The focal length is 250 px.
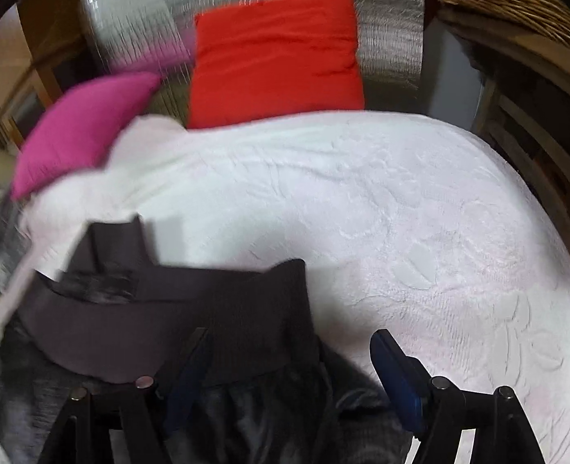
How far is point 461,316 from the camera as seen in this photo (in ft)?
0.553

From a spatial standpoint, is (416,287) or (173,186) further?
(173,186)

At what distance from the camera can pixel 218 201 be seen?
321 mm

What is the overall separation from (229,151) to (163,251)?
7.76 inches

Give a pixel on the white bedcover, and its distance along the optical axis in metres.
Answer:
[427, 240], 0.224 metres

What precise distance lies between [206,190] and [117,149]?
246 millimetres

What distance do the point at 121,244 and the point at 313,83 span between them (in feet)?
1.461

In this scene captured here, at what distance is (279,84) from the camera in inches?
17.94

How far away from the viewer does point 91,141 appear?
34.6 cm

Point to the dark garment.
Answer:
[186, 301]

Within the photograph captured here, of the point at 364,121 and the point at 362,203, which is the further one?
the point at 364,121

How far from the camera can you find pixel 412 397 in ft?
0.202

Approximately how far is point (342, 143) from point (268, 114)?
0.636ft

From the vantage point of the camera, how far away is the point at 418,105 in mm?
605

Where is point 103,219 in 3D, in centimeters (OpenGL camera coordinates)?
(-33.5, 3.3, -38.0)

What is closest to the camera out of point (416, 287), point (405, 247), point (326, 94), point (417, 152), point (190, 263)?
point (416, 287)

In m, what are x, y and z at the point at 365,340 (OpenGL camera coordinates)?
(0.063, -0.083, -0.176)

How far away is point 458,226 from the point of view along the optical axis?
0.750 ft

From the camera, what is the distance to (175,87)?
26.31 inches
